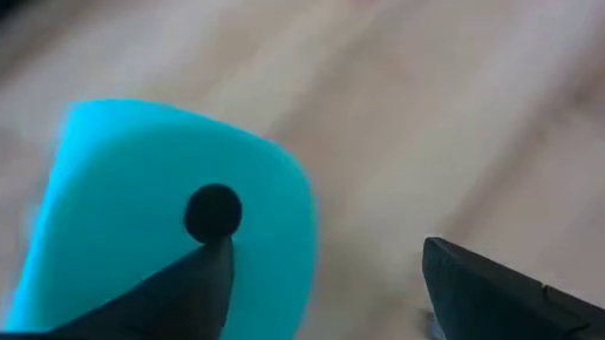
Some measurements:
The distance separating the teal die located at column 140, row 229 and the spot at pixel column 272, row 246 is roughly 37 millimetres.
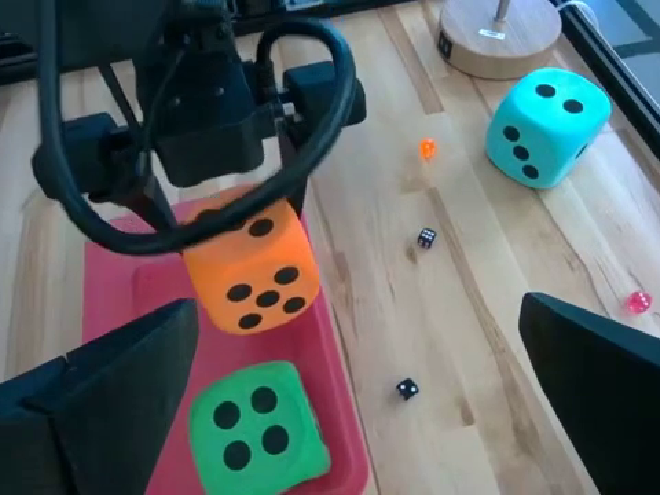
The distance separating the spot at pixel column 160, row 47 and the spot at pixel column 156, row 52 is roughly 3 millimetres.
